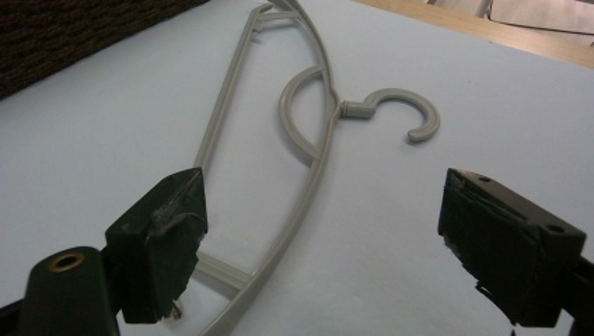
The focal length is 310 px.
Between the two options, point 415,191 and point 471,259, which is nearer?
point 471,259

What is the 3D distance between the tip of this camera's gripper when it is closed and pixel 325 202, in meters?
0.100

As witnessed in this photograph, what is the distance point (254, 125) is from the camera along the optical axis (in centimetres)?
25.7

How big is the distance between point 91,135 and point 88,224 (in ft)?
0.284

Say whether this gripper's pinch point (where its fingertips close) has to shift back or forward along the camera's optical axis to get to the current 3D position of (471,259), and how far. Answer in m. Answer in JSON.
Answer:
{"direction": "back", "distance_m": 0.029}

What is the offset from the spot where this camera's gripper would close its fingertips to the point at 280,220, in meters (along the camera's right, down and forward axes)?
(-0.019, 0.026, 0.091)

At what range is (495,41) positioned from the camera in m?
0.373

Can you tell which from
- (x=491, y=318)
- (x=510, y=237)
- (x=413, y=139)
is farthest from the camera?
(x=413, y=139)

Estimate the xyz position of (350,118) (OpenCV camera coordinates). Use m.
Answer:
(0.047, -0.043, 0.261)

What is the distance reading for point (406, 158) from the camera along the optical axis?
0.234m

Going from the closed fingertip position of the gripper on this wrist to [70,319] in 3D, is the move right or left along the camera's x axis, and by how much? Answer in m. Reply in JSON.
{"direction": "left", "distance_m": 0.046}

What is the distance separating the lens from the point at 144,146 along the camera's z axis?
9.55 inches

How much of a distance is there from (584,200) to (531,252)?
0.683ft

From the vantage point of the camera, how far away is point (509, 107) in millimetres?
269

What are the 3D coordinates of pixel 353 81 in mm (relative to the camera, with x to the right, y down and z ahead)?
(56, -83, 291)

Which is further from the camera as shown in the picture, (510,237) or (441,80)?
(441,80)

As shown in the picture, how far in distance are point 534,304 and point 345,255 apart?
125 millimetres

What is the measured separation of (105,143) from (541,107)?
0.374m

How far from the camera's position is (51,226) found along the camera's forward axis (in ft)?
0.653

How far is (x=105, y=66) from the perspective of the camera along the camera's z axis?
0.305 metres

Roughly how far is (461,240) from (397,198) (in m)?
0.127

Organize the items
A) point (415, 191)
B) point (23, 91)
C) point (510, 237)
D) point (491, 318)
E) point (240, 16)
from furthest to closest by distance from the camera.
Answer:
point (240, 16) > point (23, 91) > point (415, 191) > point (491, 318) > point (510, 237)

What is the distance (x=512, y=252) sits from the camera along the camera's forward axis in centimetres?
7.0

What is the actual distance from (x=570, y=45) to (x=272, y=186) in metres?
0.414

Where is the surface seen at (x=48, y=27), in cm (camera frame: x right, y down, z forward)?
(-22.2, -12.7, 27.2)

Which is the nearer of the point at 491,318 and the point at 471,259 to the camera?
the point at 471,259

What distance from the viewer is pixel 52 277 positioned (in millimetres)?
59
